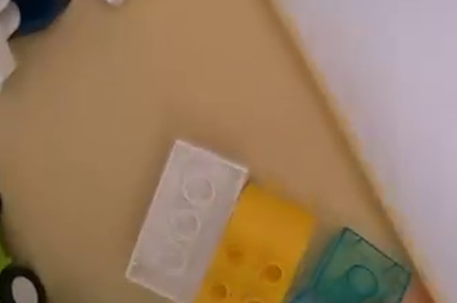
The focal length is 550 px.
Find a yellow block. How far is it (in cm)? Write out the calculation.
Pixel: (257, 260)
Edges: (217, 246), (293, 281)
Size in pixels = sqrt((293 - 217)^2 + (281 - 246)^2) = 84 px
Physical size ≈ 3.2 cm
Depth = focal length * physical size / size in pixels = 550 * 3.2 / 84 = 21.0 cm
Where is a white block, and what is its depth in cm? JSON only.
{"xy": [187, 221], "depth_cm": 22.5}
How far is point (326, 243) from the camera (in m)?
0.22
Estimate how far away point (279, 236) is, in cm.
20.9
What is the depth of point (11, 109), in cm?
25.1
